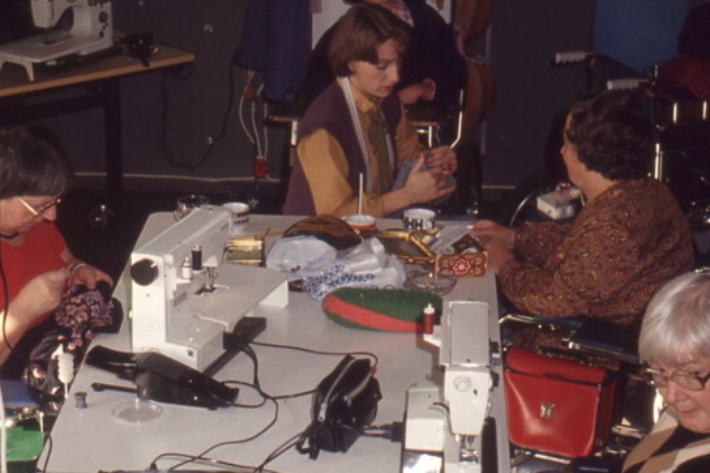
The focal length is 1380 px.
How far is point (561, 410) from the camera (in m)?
3.354
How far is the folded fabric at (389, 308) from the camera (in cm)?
337.9
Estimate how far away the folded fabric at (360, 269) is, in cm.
352.5
